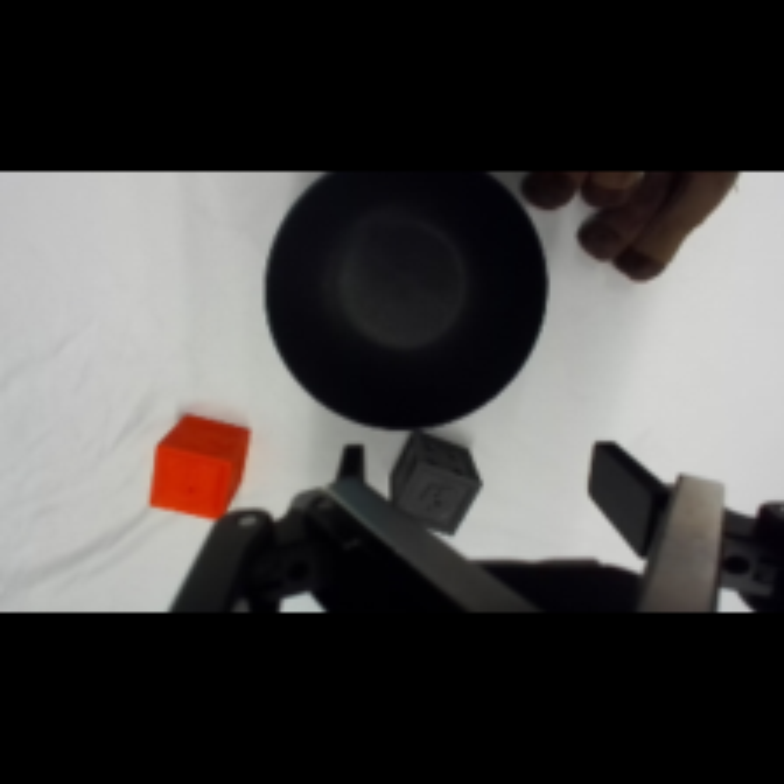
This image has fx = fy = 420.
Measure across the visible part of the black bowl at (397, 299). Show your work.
Physical size ~ 17.7 cm
Edges: (267, 301), (544, 301)
Size in the image = 544 - 267 = 277 px
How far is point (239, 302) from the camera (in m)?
0.32
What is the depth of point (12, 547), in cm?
39.2
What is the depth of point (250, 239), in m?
0.31
